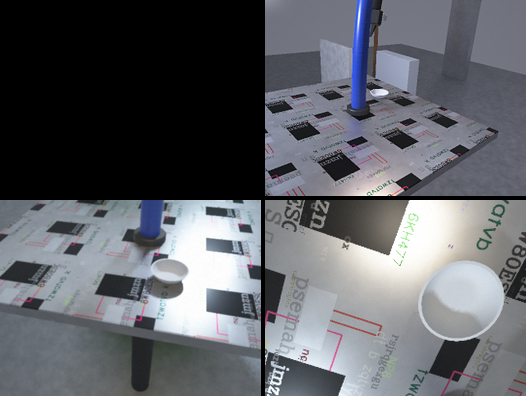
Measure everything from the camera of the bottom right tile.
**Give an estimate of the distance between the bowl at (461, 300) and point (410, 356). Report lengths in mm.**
86 mm

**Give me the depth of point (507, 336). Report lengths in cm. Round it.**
37 cm

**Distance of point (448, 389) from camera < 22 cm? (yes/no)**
no

